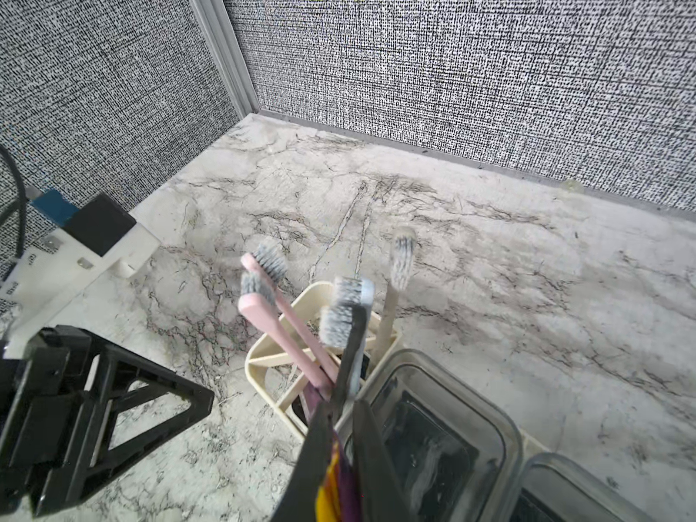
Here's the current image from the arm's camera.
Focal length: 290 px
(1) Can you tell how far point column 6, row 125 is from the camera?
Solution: ~36.8 centimeters
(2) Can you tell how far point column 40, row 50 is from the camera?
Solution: ~36.9 centimeters
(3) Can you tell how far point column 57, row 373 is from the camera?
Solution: ~13.9 centimeters
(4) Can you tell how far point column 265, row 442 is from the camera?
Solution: ~26.4 centimeters
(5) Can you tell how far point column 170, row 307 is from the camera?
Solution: ~36.4 centimeters
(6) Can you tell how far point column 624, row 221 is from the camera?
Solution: ~34.6 centimeters
